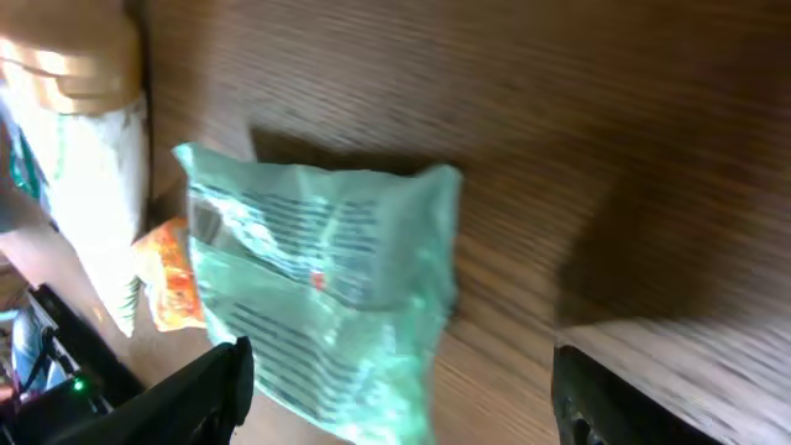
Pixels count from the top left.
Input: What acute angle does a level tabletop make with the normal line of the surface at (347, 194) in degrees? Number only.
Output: 42
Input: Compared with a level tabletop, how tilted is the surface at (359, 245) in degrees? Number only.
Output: 19
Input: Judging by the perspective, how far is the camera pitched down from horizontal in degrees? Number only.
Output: 48
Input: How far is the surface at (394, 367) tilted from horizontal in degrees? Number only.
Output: 36
